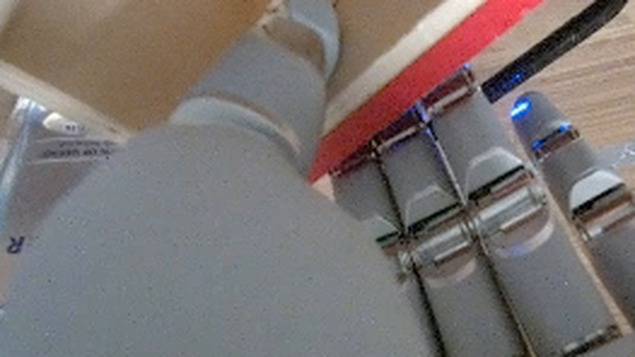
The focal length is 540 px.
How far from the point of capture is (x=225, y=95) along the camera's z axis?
0.09 metres

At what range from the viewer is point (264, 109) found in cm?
8.5

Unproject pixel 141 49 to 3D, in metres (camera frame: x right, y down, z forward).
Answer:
(-0.041, -0.028, 0.147)

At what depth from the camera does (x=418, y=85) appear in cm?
11.3

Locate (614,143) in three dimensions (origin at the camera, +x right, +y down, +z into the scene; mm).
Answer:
(156, -18, 261)

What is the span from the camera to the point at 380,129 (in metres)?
0.12

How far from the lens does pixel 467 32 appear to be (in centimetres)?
10.5

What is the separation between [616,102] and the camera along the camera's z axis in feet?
0.80

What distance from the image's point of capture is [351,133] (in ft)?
0.40

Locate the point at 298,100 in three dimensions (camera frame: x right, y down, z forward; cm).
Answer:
(-0.2, -1.1, 9.1)

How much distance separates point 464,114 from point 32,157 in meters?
0.14

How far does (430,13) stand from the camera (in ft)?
0.34

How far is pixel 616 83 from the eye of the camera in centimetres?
23.5
